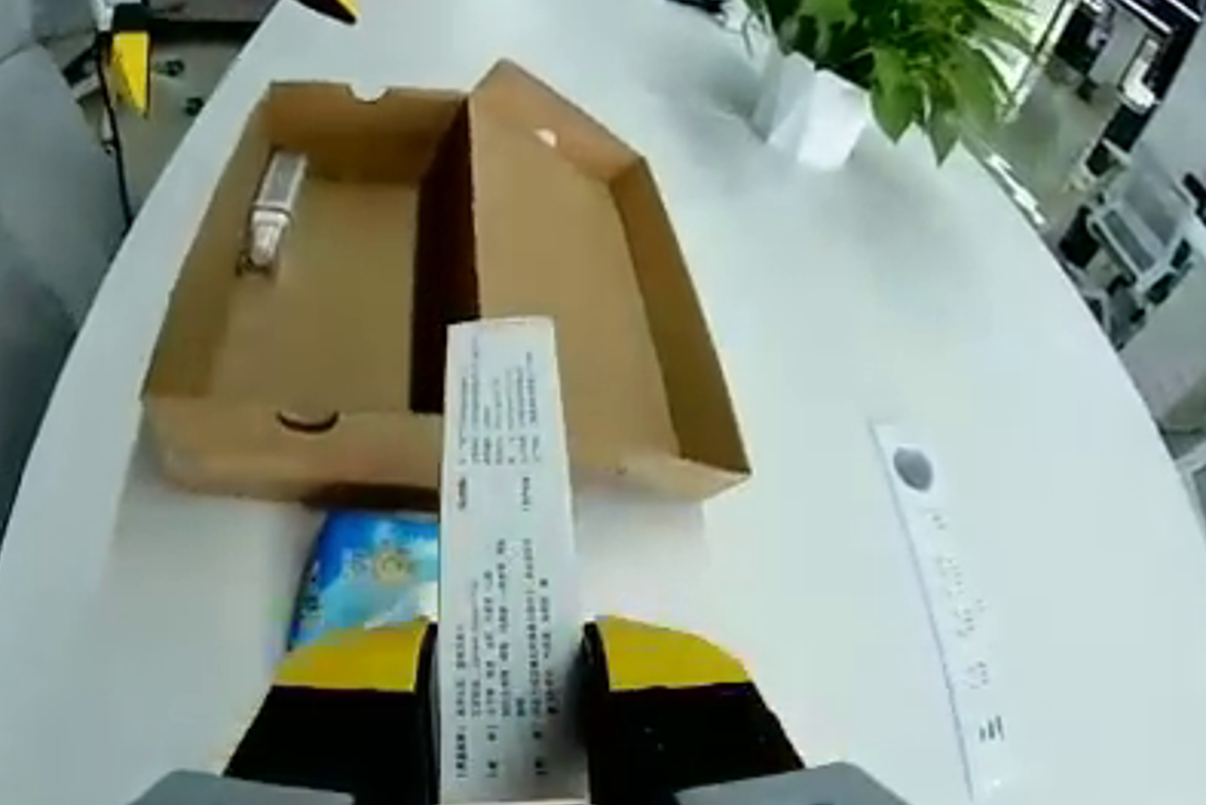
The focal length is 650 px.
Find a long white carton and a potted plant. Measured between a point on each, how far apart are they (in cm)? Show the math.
Long white carton: at (506, 625), depth ≈ 11.4 cm
Potted plant: at (889, 38), depth ≈ 54.2 cm
Difference in the image plane ≈ 54.4 cm
Depth difference = 54.2 - 11.4 = 42.8 cm
Distance = √(difference in the image plane² + depth difference²) = √(54.4² + 42.8²) = 69.2 cm
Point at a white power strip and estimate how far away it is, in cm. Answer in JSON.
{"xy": [962, 619], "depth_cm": 33.9}
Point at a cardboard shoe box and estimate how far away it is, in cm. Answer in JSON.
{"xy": [543, 231], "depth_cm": 41.5}
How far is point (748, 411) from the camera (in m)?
0.43
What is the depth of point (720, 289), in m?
0.51
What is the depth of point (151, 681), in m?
0.24
